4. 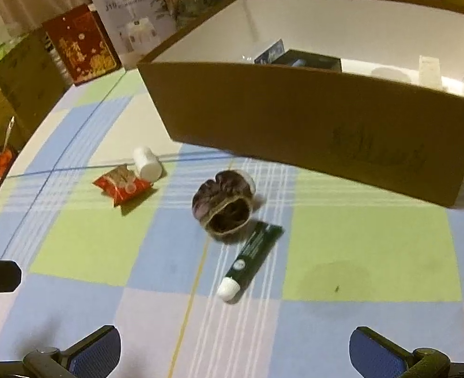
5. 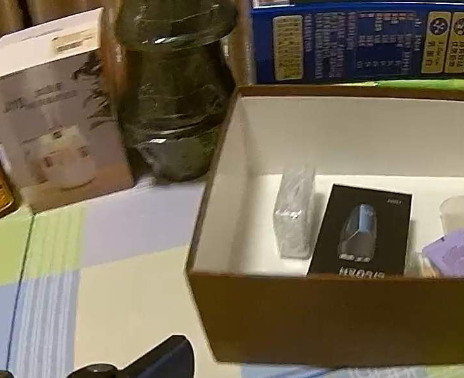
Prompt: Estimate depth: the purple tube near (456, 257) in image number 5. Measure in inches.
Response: 15.1 inches

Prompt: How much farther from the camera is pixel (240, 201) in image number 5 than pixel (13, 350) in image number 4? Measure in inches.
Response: 8.7 inches

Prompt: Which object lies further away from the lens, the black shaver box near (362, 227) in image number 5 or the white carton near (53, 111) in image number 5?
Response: The white carton

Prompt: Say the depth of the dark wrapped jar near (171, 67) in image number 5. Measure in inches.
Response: 18.4 inches

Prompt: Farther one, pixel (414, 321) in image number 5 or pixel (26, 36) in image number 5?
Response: Pixel (26, 36) in image number 5

